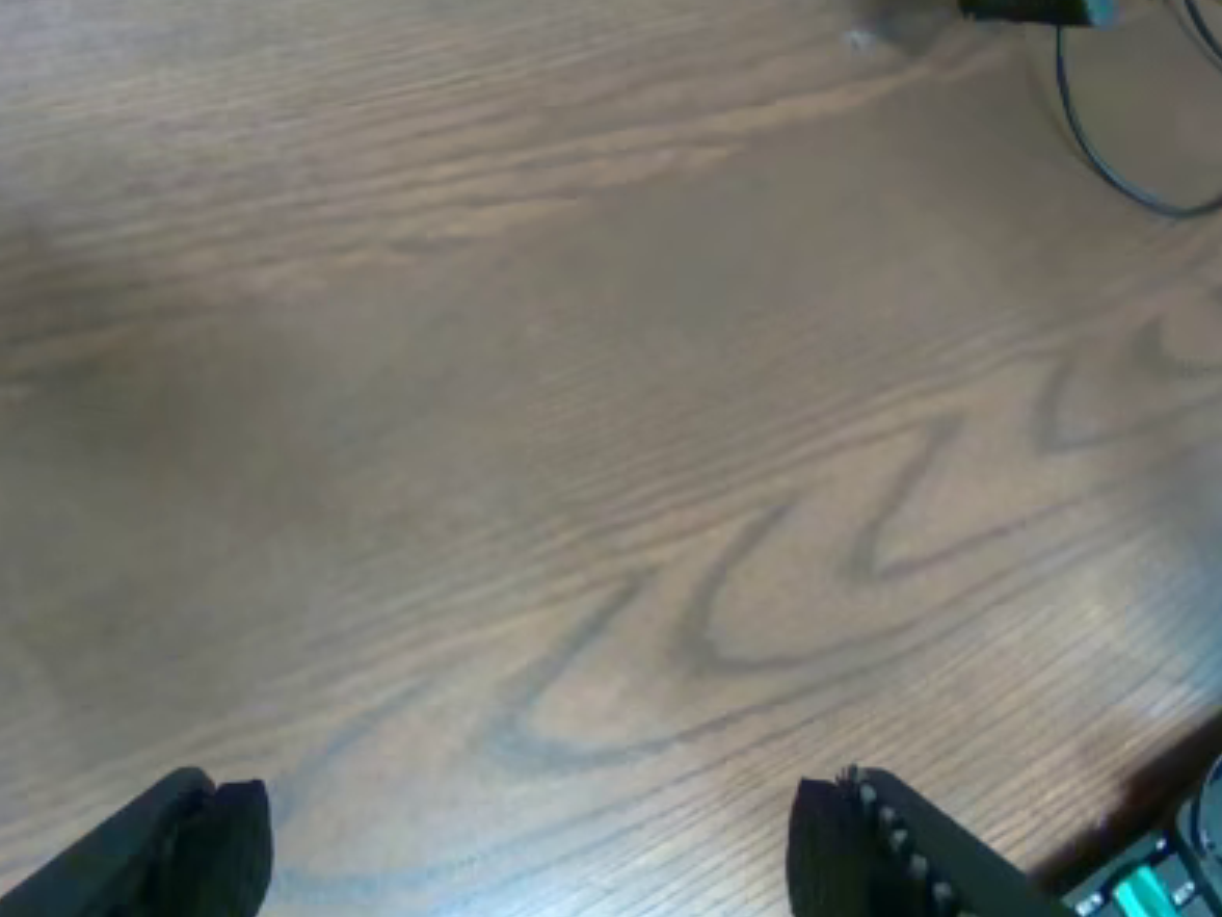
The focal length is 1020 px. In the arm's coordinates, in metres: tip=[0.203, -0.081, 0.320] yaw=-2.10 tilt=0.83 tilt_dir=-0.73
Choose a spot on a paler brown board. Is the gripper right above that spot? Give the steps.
Paler brown board: at (372, 360)
Spot straight below the gripper: (343, 837)
Offset right in the picture: about -0.002 m
Offset up in the picture: about 0.206 m
Picture right, in the arm's axes = (cos(yaw), sin(yaw)) = (cos(-2.10), sin(-2.10)) = (-0.505, -0.863)
Picture up, in the arm's axes = (-sin(yaw), cos(yaw)) = (0.863, -0.505)
Move = offset right * picture right + offset up * picture up = -0.002 * (-0.505, -0.863) + 0.206 * (0.863, -0.505) = (0.179, -0.102) m
Goal = tip + move = (0.203, -0.081) + (0.179, -0.102) = (0.382, -0.183) m
Distance to move = sqrt(0.179^2 + (-0.102)^2) = 0.206 m
Lined up (within 0.02 m)? 0.206 >= 0.02, so no
